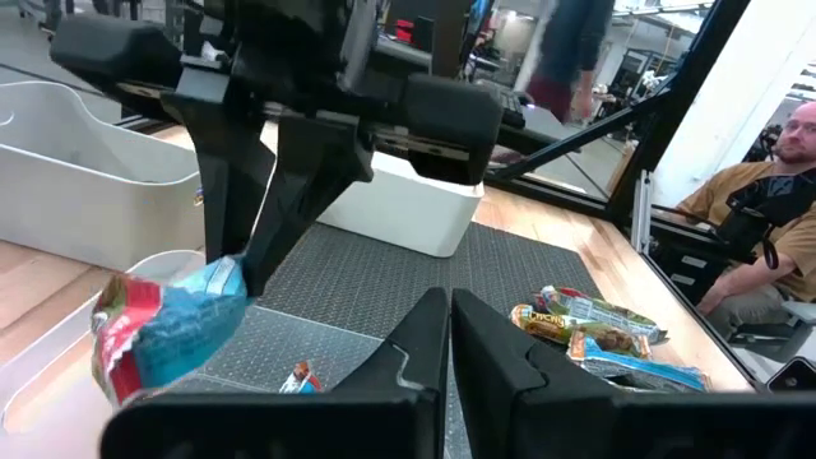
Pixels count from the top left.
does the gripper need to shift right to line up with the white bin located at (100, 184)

Nope.

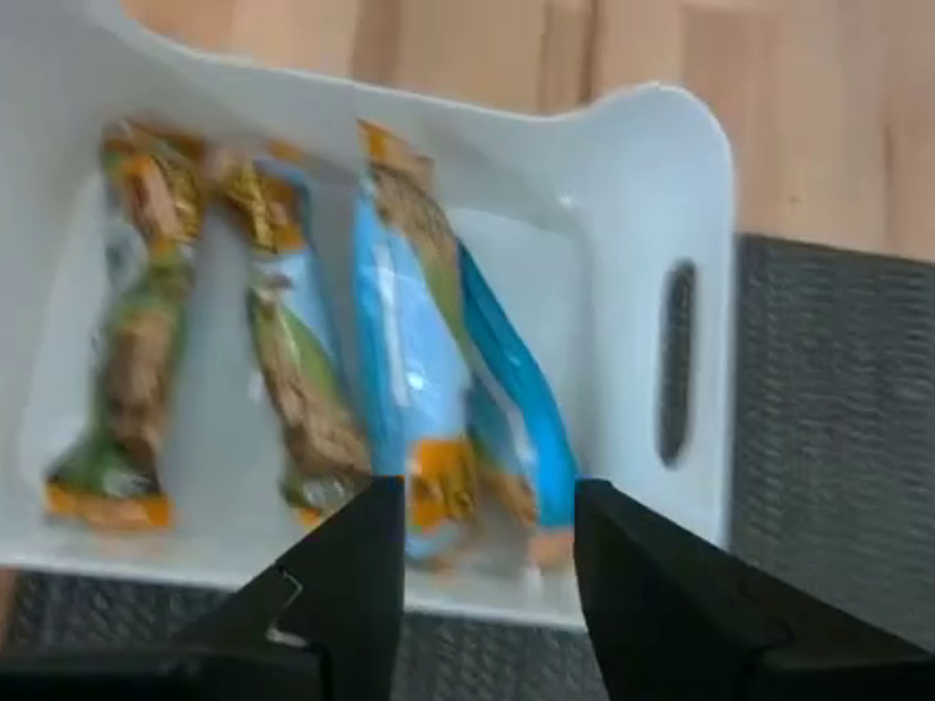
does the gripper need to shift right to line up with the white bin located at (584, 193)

Yep.

